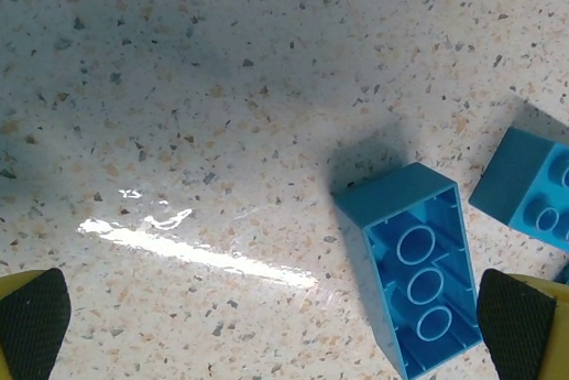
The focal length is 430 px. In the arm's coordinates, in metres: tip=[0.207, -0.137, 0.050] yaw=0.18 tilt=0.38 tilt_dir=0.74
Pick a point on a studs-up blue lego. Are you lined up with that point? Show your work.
Studs-up blue lego: pixel (560, 198)
Where the gripper would land: (231, 214)
Error right in the picture ~ 0.107 m
Error up in the picture ~ 0.000 m
Picture right, in the arm's axes = (cos(yaw), sin(yaw)) = (cos(0.18), sin(0.18)) = (0.984, 0.179)
Picture up, in the arm's axes = (-sin(yaw), cos(yaw)) = (-0.179, 0.984)
Move = error right * picture right + error up * picture up = 0.107 * (0.984, 0.179) + 0.000 * (-0.179, 0.984) = (0.105, 0.019) m
Target = tip + move = (0.207, -0.137) + (0.105, 0.019) = (0.312, -0.118) m
Distance to move = sqrt(0.105**2 + 0.019**2) = 0.107 m
Lined up (within 0.02 m)? 0.107 >= 0.02, so no
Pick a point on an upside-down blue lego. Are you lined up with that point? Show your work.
Upside-down blue lego: pixel (416, 264)
Where the gripper would land: (231, 214)
Error right in the picture ~ 0.051 m
Error up in the picture ~ -0.014 m
Picture right, in the arm's axes = (cos(yaw), sin(yaw)) = (cos(0.18), sin(0.18)) = (0.984, 0.179)
Picture up, in the arm's axes = (-sin(yaw), cos(yaw)) = (-0.179, 0.984)
Move = error right * picture right + error up * picture up = 0.051 * (0.984, 0.179) + (-0.014) * (-0.179, 0.984) = (0.053, -0.005) m
Target = tip + move = (0.207, -0.137) + (0.053, -0.005) = (0.260, -0.142) m
Distance to move = sqrt(0.053**2 + (-0.005)**2) = 0.053 m
Lined up (within 0.02 m)? 0.053 >= 0.02, so no
